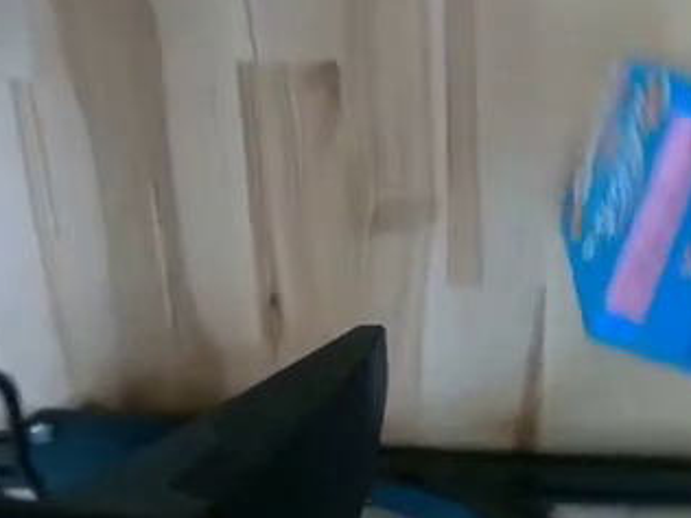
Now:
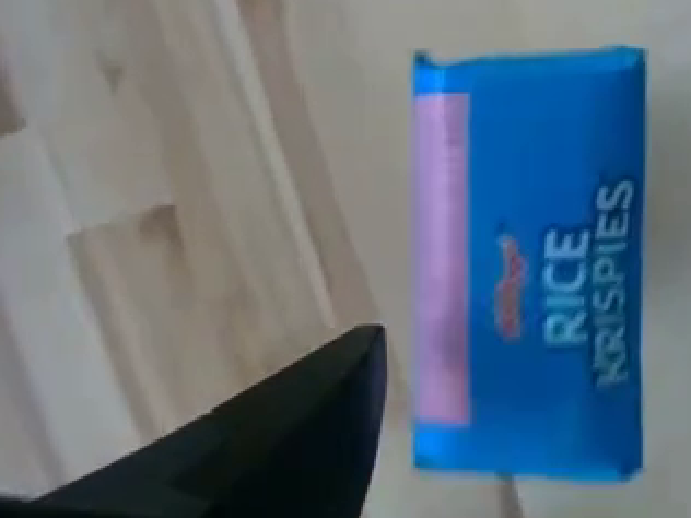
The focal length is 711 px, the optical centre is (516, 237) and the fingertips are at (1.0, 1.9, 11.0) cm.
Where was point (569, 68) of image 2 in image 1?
out of view
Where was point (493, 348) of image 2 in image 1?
[672, 282]
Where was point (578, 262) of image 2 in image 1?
out of view
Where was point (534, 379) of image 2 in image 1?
out of view
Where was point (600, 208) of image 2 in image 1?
out of view
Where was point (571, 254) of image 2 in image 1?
out of view
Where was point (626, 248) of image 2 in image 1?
out of view
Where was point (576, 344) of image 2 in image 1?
out of view
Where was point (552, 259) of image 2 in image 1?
out of view
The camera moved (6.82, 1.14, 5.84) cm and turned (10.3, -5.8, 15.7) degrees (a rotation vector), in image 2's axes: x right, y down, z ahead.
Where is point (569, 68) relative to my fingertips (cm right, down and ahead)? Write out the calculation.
In image 1: out of view, so can't triangulate
Depth ~ 11.3 cm
Right of the camera = (x - centre x) * depth / focal length = (569 - 516) * 11.3 / 711 = 0.8 cm
Down from the camera = (y - centre y) * depth / focal length = (68 - 237) * 11.3 / 711 = -2.7 cm
Offset = (right, down, depth) - fingertips = (0.8, -2.7, 11.3) - (1.0, 1.9, 11.0) = (-0.2, -4.6, 0.3) cm
Between the fingers? no
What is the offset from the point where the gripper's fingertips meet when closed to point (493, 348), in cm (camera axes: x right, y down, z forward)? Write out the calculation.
In image 1: (672, 282)
Lens distortion: small
With the camera's turn undone = (672, 282) rotated by (-10.3, 5.8, -15.7) degrees = (778, 358)
Disparity in x = 778 - 493 = 285 px
Pixels from centre = 778 - 516 = 262 px
Depth = (focal length * move right - pixels from centre * move ahead) / disparity = (711 * 6.82 - 262 * 5.84) / 285 = (4849.02 - 1530.08) / 285 = 3318.94 / 285 = 11.6 cm
Right of the camera = (x - centre x) * depth / focal length = (493 - 516) * 11.6 / 711 = -0.4 cm
Down from the camera = (y - centre y) * depth / focal length = (348 - 237) * 11.6 / 711 = 1.8 cm
Offset = (right, down, depth) - fingertips = (-0.4, 1.8, 11.6) - (1.0, 1.9, 11.0) = (-1.4, -0.1, 0.6) cm
Between the fingers? maybe
